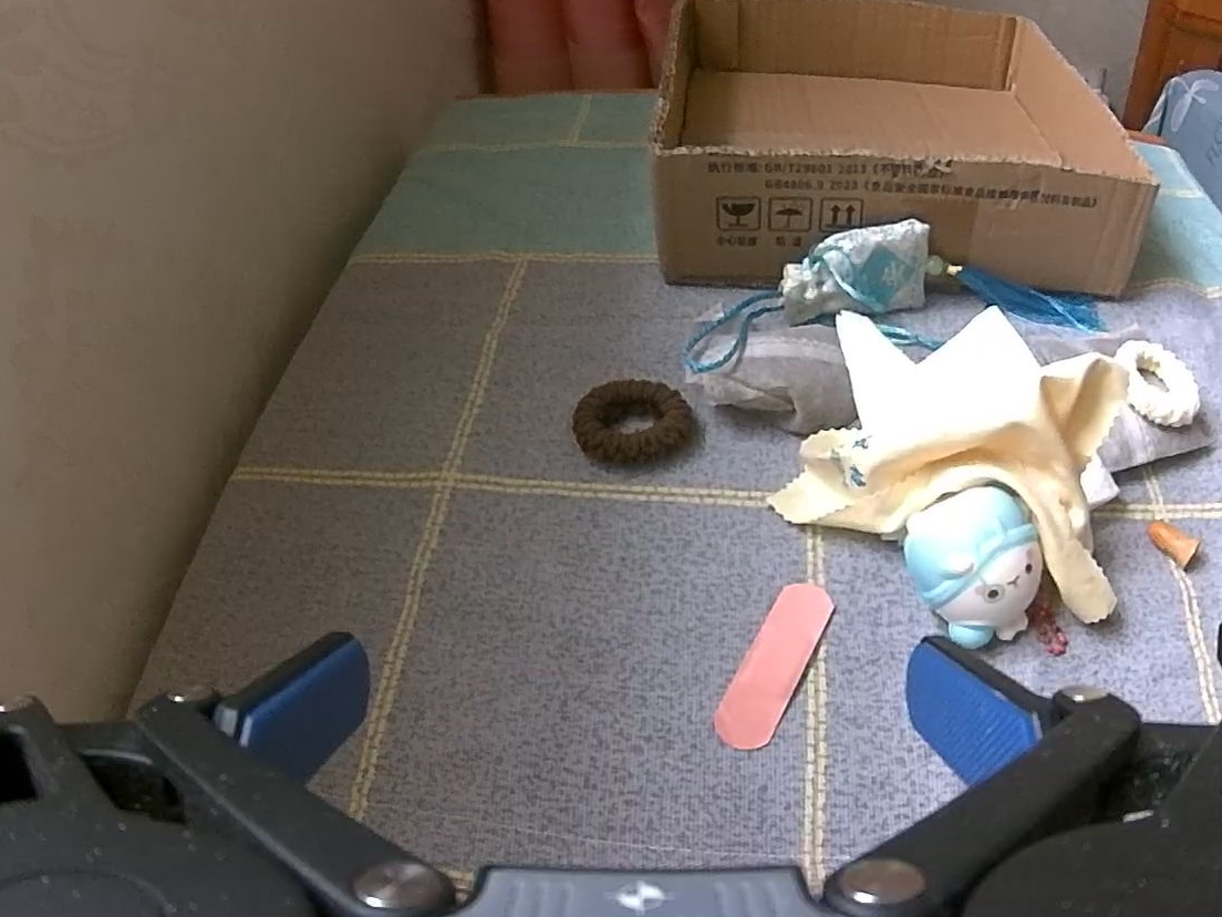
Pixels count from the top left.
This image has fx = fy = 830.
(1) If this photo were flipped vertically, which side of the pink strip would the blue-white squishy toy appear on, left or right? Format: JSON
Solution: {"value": "right"}
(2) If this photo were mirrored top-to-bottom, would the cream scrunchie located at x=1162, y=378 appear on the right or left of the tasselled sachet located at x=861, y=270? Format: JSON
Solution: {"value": "right"}
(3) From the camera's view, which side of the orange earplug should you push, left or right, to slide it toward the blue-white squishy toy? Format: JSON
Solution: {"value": "right"}
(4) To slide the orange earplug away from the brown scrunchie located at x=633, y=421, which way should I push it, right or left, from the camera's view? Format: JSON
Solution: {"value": "right"}
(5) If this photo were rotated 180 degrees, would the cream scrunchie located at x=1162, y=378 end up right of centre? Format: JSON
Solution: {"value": "no"}
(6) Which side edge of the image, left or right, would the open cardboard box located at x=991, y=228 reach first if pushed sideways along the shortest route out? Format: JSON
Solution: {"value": "right"}
